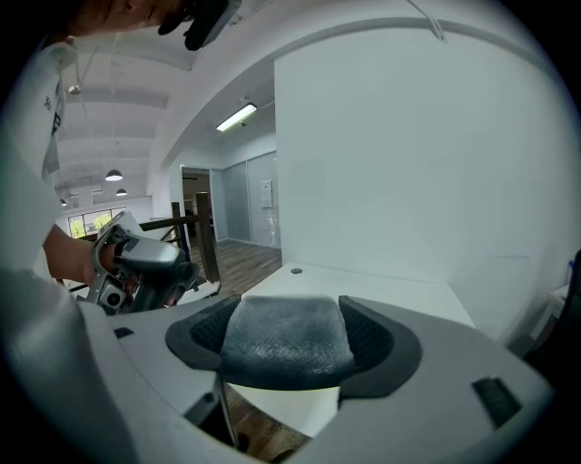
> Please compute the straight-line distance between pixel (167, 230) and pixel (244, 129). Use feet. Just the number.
11.4
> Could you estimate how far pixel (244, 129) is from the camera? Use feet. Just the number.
11.2
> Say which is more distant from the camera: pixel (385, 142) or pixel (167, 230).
pixel (167, 230)
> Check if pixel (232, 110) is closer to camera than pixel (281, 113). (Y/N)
N
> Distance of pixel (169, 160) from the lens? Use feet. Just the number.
7.9
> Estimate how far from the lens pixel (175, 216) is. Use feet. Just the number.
8.2
